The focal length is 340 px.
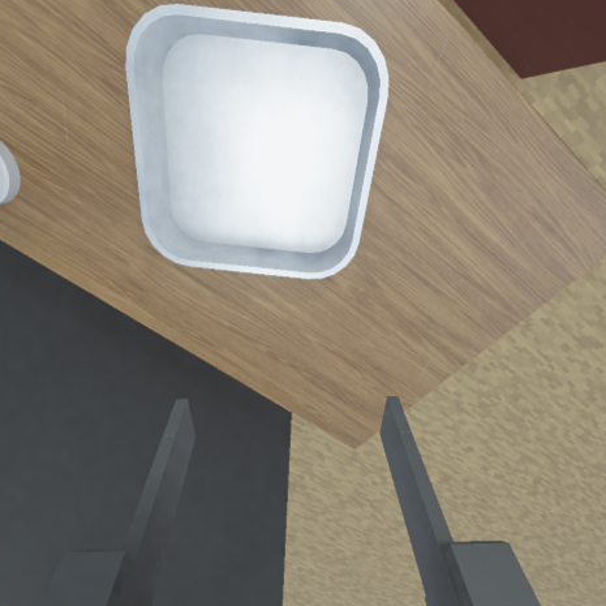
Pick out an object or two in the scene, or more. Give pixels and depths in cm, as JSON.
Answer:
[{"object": "bin", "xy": [254, 137], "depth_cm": 37.2}]

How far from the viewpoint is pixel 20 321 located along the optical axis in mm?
599

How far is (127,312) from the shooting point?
1.581 feet

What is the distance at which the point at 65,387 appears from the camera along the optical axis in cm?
57.0

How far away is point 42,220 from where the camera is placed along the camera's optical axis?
419 millimetres

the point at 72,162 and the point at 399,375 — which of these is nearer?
the point at 72,162

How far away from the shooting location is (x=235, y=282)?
1.505ft

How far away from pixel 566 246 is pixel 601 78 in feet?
2.964

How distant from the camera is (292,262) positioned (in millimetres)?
399

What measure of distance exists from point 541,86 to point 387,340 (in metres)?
0.972

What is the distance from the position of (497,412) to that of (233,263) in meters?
1.589

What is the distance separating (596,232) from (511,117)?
18.5 centimetres

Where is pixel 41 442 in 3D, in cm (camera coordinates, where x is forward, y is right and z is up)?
(49.1, -39.0, -20.6)

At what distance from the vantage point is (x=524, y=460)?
1691 mm

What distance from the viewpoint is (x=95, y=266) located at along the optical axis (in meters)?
0.449

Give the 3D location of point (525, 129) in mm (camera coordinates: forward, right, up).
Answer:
(372, 240, 188)
